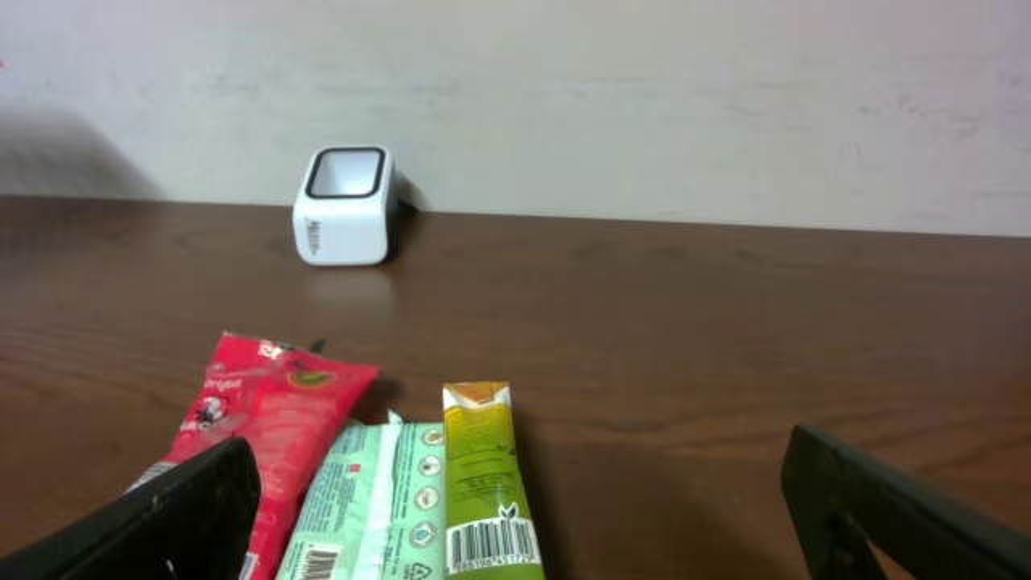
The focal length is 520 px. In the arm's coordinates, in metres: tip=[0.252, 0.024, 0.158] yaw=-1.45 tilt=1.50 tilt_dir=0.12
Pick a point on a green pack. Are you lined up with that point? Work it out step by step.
Green pack: pixel (482, 482)
Spot straight below the gripper: below the picture
Gap right in the picture: about -0.014 m
Gap up in the picture: about 0.088 m
Picture right, in the arm's axes = (cos(yaw), sin(yaw)) = (cos(-1.45), sin(-1.45)) = (0.121, -0.993)
Picture up, in the arm's axes = (-sin(yaw), cos(yaw)) = (0.993, 0.121)
Move = gap right * picture right + gap up * picture up = -0.014 * (0.121, -0.993) + 0.088 * (0.993, 0.121) = (0.086, 0.025) m
New position = tip + move = (0.252, 0.024) + (0.086, 0.025) = (0.338, 0.049) m
Distance to move = sqrt(0.086^2 + 0.025^2) = 0.090 m
Lined up (within 0.02 m)? 0.090 >= 0.02, so no
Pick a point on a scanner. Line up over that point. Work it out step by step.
Scanner: pixel (343, 205)
Spot straight below the gripper: below the picture
Gap right in the picture: about -0.159 m
Gap up in the picture: about 0.397 m
Picture right, in the arm's axes = (cos(yaw), sin(yaw)) = (cos(-1.45), sin(-1.45)) = (0.121, -0.993)
Picture up, in the arm's axes = (-sin(yaw), cos(yaw)) = (0.993, 0.121)
Move = gap right * picture right + gap up * picture up = -0.159 * (0.121, -0.993) + 0.397 * (0.993, 0.121) = (0.375, 0.206) m
New position = tip + move = (0.252, 0.024) + (0.375, 0.206) = (0.627, 0.230) m
Distance to move = sqrt(0.375^2 + 0.206^2) = 0.428 m
Lined up before moving (within 0.02 m)? 0.428 >= 0.02, so no
